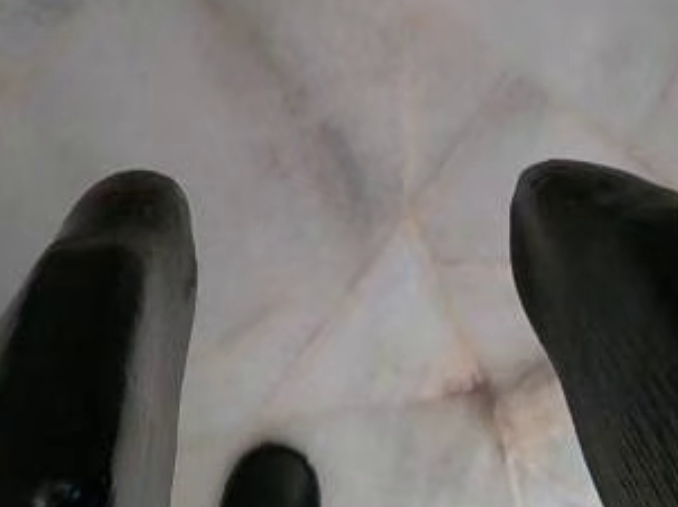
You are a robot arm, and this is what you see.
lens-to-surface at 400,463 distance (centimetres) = 66.9
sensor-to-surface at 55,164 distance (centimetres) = 67.1
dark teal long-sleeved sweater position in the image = dark teal long-sleeved sweater not visible
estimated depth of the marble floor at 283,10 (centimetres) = 69.1
